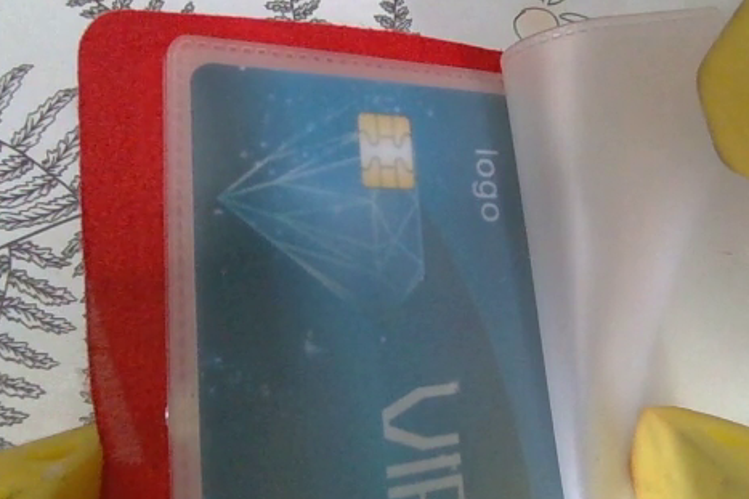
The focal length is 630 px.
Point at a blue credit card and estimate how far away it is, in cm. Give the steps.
Position in the image: (379, 446)
Edges: (200, 337), (538, 327)
Size in pixels = sqrt((538 - 200)^2 + (337 - 327)^2) = 338 px
Physical size: about 4.9 cm
Distance from the camera = focal length * physical size / size in pixels = 630 * 4.9 / 338 = 9.1 cm
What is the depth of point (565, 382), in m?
0.093
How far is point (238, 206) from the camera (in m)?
0.086
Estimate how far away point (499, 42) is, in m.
0.115
